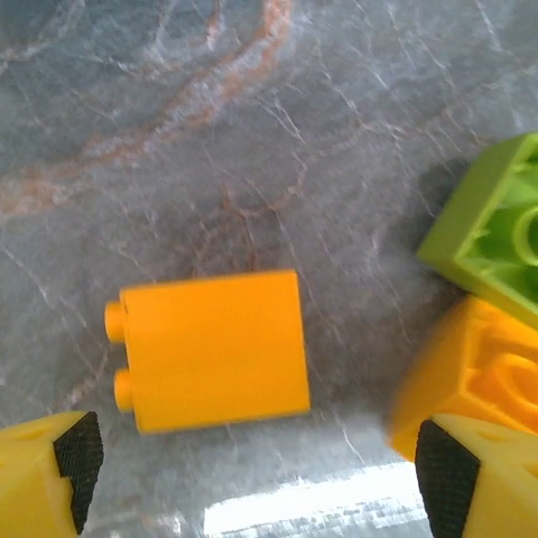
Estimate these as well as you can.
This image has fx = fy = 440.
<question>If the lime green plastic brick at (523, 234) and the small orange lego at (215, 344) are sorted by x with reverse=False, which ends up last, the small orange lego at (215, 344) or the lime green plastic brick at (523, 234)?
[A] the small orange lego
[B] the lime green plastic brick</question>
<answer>B</answer>
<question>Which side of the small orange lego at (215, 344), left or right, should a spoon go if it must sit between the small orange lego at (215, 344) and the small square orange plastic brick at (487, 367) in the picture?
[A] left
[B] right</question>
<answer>B</answer>
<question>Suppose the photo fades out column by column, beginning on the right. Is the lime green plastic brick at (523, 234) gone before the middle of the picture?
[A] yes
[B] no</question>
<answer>A</answer>
